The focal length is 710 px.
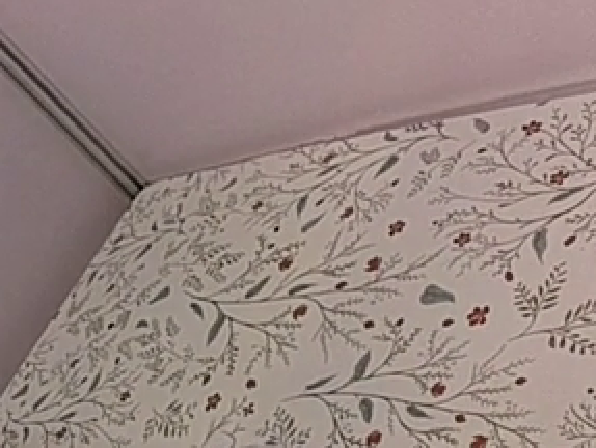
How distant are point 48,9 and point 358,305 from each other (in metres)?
0.564

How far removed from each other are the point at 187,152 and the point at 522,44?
19.52 inches

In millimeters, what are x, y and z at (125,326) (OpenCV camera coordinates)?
(-189, 113, 758)

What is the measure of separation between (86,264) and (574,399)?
77.7 centimetres

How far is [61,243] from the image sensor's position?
38.33 inches

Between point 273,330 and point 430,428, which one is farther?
point 273,330

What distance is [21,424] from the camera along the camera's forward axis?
0.742 metres

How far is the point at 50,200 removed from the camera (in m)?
0.971

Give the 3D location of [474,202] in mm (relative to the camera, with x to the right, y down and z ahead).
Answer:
(143, -19, 564)

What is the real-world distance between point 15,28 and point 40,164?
201mm

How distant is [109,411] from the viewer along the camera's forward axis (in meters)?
0.658

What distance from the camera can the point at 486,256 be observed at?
51.2 cm

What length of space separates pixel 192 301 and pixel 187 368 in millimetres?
95

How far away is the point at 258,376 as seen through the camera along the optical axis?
1.863ft

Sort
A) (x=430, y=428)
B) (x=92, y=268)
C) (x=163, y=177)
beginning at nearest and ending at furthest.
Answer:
1. (x=430, y=428)
2. (x=92, y=268)
3. (x=163, y=177)

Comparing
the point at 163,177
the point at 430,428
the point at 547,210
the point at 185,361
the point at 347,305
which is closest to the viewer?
the point at 430,428

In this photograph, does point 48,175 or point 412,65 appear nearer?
point 412,65

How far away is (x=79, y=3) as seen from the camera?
80.3 centimetres

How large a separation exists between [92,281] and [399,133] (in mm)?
448

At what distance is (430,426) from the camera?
1.420ft

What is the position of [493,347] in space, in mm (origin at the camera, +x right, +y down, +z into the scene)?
(129, 78, 450)

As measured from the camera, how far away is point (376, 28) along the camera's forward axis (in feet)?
2.178

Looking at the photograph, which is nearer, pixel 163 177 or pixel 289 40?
pixel 289 40
